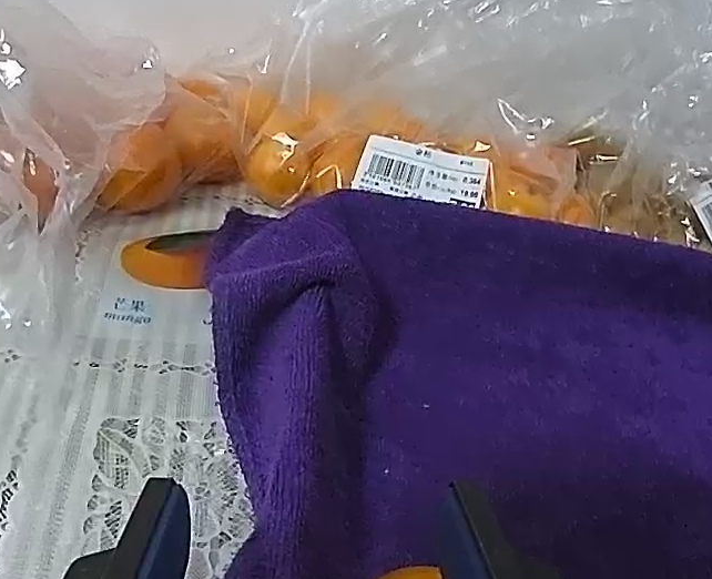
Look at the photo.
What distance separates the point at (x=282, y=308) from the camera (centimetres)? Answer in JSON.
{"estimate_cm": 19.7}

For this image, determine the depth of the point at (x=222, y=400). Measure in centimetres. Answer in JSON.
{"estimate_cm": 18.8}

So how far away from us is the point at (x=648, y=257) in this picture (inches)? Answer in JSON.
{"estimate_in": 10.4}

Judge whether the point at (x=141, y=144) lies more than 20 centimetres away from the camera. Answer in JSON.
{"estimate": true}

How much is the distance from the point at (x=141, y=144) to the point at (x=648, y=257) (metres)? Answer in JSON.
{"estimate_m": 0.220}

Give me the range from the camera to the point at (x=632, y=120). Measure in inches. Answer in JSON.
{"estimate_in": 13.3}

